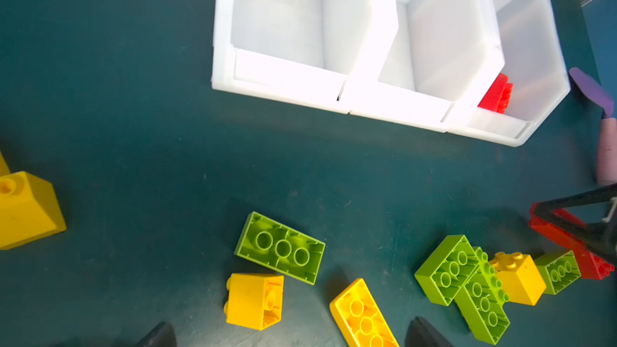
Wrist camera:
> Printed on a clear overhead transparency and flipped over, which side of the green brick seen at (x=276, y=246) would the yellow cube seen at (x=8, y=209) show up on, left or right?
right
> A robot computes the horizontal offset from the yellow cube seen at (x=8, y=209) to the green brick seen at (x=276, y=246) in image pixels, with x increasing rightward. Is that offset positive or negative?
positive
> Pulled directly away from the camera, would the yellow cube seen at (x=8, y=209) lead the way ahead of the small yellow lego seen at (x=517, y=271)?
no
